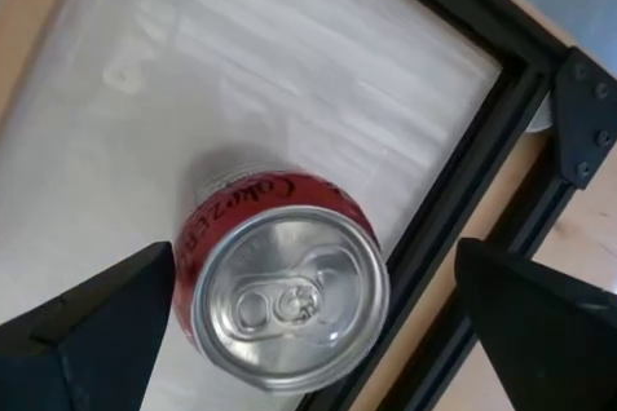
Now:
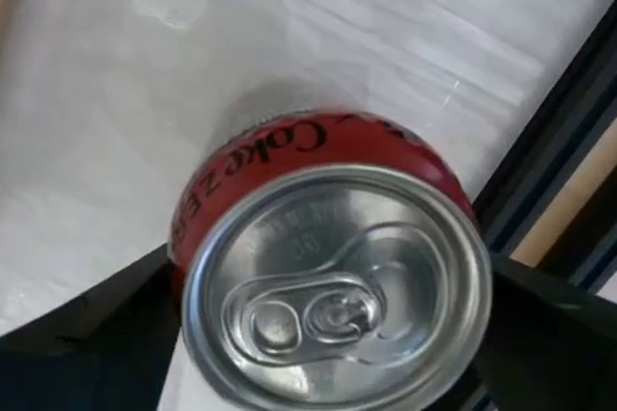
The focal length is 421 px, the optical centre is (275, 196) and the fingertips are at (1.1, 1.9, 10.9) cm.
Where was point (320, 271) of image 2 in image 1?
[283, 273]
